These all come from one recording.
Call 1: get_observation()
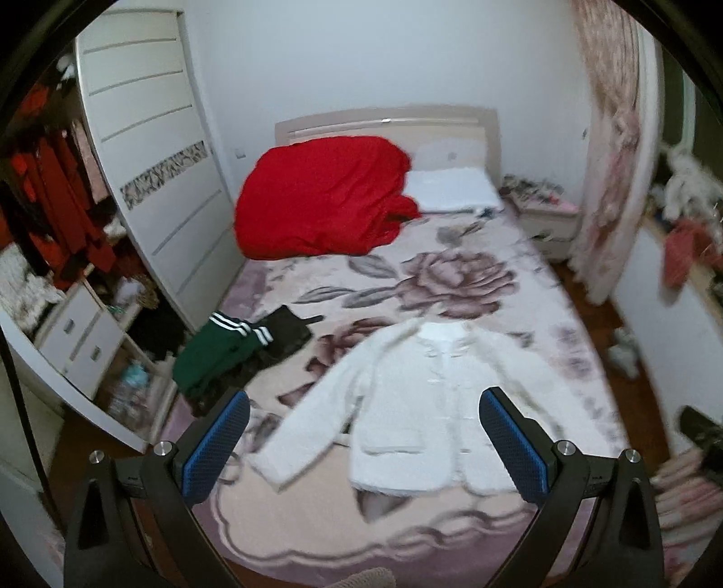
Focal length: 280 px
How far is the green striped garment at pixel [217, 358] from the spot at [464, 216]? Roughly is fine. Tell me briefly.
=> Estimated: 48in.
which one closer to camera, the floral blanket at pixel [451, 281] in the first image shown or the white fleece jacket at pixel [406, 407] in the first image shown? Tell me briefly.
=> The white fleece jacket, by the look of it.
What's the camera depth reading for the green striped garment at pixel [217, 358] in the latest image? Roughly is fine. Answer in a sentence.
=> The depth is 28in.
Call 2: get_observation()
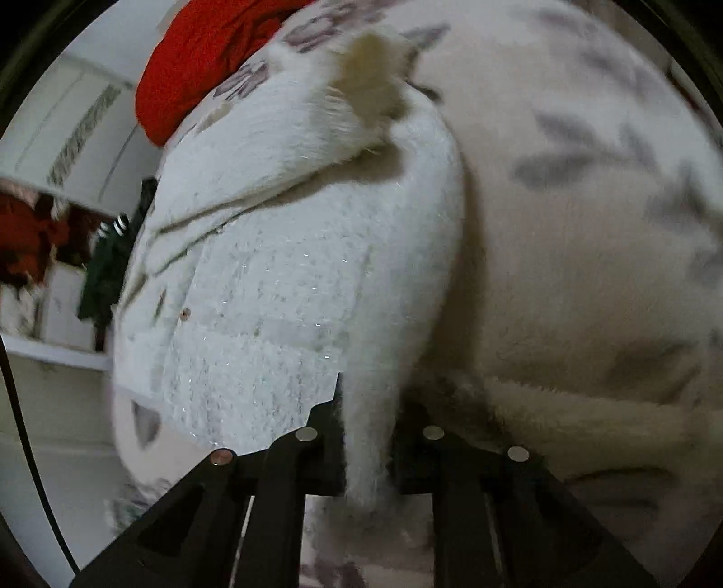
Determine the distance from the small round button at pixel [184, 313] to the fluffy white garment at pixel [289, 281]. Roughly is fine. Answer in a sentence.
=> My estimate is 5in.
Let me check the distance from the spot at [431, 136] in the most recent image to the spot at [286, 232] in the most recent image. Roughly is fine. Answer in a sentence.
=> They're about 4in apart.
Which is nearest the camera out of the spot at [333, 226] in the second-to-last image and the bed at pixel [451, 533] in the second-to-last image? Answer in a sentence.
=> That's the bed at pixel [451, 533] in the second-to-last image.
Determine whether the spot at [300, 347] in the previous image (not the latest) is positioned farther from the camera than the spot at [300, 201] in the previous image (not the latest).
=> nope
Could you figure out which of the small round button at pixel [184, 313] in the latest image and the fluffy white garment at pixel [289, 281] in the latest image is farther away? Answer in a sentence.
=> The small round button is the more distant one.
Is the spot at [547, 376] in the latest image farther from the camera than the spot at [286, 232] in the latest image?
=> nope
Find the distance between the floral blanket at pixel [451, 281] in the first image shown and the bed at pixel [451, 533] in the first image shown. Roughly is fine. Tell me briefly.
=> 31in or so.
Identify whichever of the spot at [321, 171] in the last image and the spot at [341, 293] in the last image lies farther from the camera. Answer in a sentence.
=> I'd go with the spot at [321, 171] in the last image.
